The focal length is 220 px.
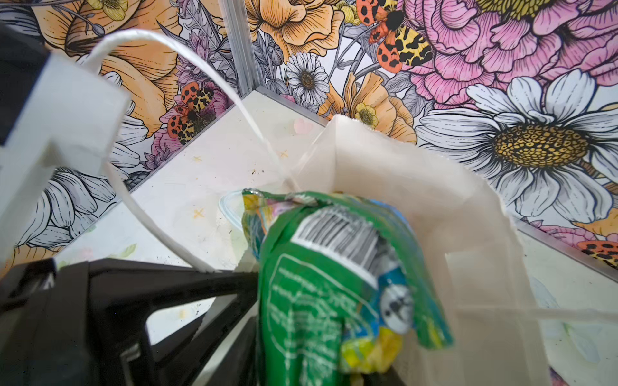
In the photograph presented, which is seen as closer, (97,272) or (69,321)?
(69,321)

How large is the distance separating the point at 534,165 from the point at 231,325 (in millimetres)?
501

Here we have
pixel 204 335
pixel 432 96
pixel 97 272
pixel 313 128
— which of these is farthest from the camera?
pixel 313 128

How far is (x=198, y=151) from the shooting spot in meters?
0.508

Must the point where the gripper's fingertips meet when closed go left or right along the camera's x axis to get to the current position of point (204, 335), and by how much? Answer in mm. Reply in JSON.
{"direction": "left", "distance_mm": 51}

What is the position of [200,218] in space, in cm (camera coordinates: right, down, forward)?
(-20.5, 2.6, 43.0)

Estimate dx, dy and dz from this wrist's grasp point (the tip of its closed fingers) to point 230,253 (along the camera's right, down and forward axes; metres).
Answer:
(-0.131, 0.034, 0.304)

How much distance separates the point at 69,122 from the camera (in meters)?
0.064

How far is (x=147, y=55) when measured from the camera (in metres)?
0.415

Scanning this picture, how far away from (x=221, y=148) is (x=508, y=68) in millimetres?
525

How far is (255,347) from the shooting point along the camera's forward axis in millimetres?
78

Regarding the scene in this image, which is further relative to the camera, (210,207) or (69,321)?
(210,207)

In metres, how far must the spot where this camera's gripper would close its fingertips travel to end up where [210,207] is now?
0.398

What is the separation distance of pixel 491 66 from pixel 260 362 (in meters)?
0.436

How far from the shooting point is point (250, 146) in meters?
0.512

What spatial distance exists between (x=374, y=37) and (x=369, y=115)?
14.4 centimetres

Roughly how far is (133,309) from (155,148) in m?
0.551

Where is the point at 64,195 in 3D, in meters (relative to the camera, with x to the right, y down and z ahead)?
(-0.459, -0.019, 0.415)

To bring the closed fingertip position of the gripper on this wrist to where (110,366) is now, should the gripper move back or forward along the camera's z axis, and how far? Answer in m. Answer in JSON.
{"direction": "back", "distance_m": 0.021}

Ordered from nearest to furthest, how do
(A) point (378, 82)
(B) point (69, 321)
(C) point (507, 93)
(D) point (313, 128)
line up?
(B) point (69, 321)
(C) point (507, 93)
(A) point (378, 82)
(D) point (313, 128)

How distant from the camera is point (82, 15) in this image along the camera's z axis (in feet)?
1.069

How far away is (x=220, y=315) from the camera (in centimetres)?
12.1

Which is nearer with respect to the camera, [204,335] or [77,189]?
[204,335]

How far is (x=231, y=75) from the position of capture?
1.945 feet

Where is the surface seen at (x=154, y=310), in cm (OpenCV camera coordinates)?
(-6.0, 4.0, 8.7)

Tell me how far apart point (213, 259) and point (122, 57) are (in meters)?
0.376

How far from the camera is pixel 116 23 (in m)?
0.359
